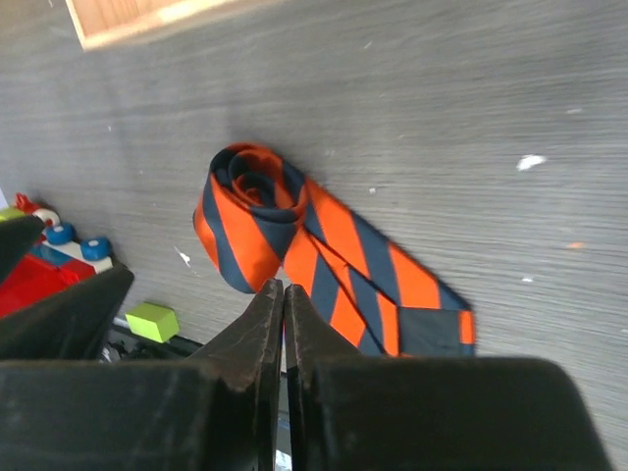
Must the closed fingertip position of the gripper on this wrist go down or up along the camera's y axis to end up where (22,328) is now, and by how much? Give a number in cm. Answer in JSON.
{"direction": "down", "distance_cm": 1.9}

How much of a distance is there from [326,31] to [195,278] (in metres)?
0.239

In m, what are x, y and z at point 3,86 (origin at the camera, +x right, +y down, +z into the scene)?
(-0.312, -0.150, 0.407)

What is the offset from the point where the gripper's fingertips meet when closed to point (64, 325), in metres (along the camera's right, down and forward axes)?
(-0.104, 0.022, 0.039)

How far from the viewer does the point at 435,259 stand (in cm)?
24.9

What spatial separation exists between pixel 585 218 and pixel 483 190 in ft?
0.150

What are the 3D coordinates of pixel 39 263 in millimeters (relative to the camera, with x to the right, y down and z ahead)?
(-278, 28, 413)

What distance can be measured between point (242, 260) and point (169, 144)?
136mm

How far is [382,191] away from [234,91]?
11.5 cm

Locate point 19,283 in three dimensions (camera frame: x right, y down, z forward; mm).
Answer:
(-284, 46, 391)

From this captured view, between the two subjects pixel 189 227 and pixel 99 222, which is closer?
pixel 189 227

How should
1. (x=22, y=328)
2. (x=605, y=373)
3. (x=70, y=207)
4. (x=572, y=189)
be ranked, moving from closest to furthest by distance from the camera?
(x=22, y=328) → (x=572, y=189) → (x=605, y=373) → (x=70, y=207)

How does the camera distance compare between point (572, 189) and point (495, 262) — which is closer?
point (572, 189)

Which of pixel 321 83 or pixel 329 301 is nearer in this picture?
pixel 321 83

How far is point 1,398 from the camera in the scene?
0.031m

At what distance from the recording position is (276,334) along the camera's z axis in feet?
0.318

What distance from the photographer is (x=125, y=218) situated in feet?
1.294

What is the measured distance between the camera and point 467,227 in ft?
0.757

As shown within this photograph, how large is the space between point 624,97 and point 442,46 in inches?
3.02

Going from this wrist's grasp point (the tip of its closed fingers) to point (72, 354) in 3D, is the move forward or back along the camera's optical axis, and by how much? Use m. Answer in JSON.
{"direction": "forward", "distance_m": 0.046}

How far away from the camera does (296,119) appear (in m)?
0.255

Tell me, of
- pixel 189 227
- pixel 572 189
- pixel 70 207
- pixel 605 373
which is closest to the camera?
pixel 572 189

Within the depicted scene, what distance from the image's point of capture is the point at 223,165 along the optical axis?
244 mm

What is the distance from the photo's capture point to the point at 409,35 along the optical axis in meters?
0.205

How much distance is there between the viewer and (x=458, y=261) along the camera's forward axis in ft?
0.794

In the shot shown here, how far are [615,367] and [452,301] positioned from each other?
0.084m

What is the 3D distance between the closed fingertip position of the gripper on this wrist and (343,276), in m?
0.138
